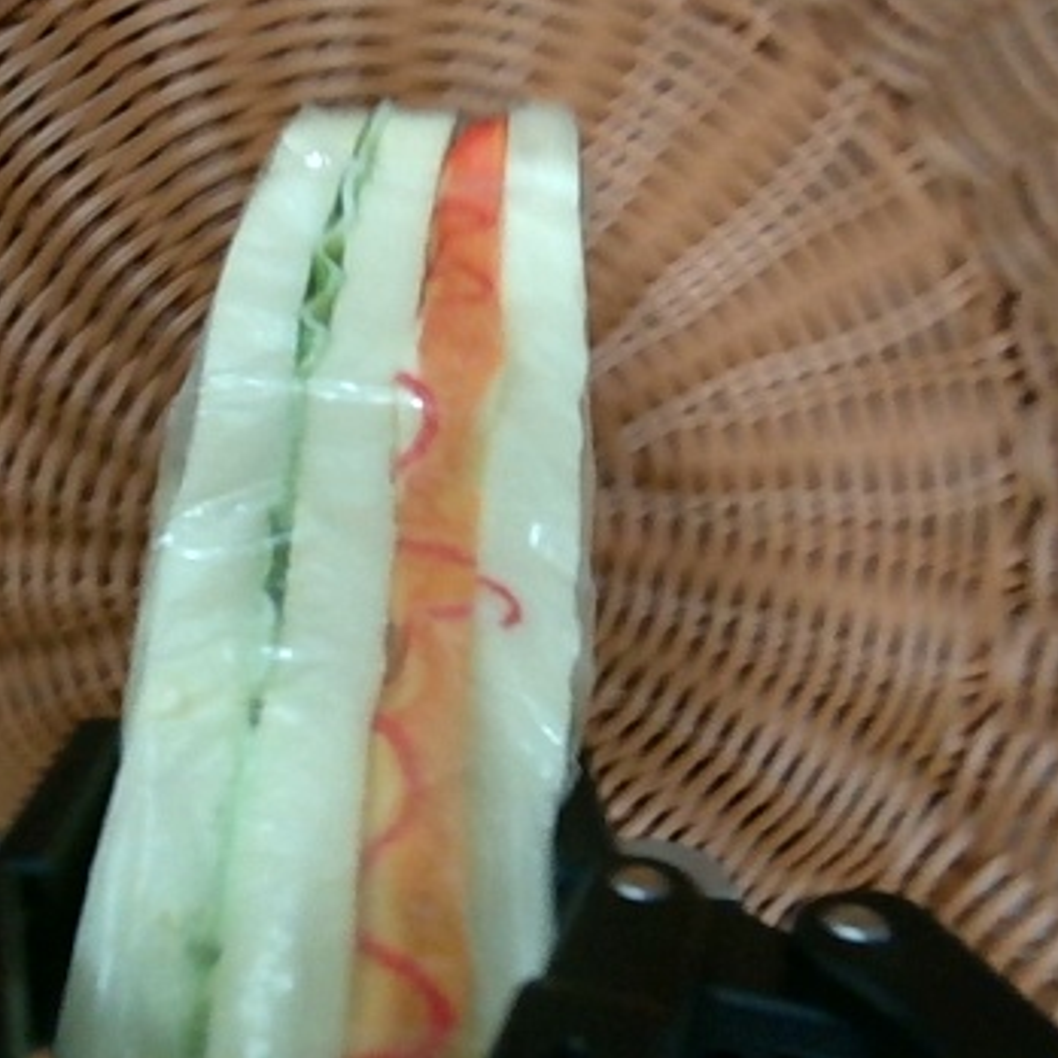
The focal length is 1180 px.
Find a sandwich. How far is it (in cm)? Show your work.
Location: (369, 655)
Endpoints: (144, 578), (587, 659)
Span in the image = √((587 - 144)² + (659 - 578)²) = 450 px
Real span ≈ 5.3 cm
Depth = focal length × real span / span in the image = 1180 × 5.3 / 450 = 13.9 cm
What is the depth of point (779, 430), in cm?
20.9
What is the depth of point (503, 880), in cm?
12.4
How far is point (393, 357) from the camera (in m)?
0.153
